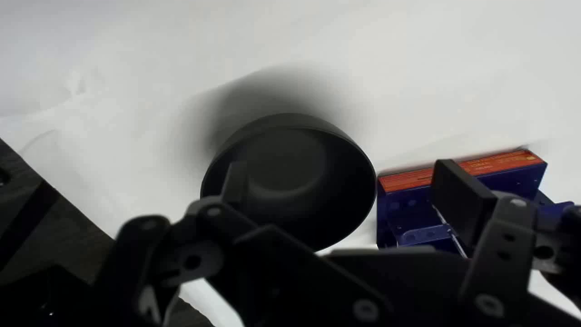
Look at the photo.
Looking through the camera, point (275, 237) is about 92 millimetres away.
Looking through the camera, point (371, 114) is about 368 millimetres away.
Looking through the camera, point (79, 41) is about 284 millimetres away.
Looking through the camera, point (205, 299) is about 499 millimetres away.
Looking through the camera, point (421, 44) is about 333 millimetres away.
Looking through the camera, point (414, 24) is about 322 millimetres away.
